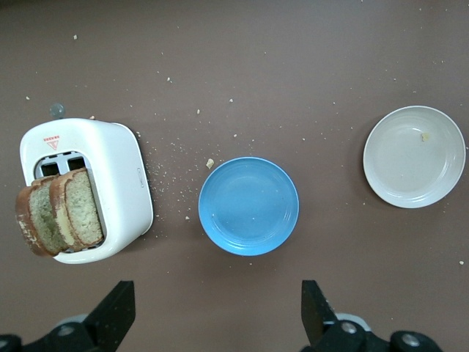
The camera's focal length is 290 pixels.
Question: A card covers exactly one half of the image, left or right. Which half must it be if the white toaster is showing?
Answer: right

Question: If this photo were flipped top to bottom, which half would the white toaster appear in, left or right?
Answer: left

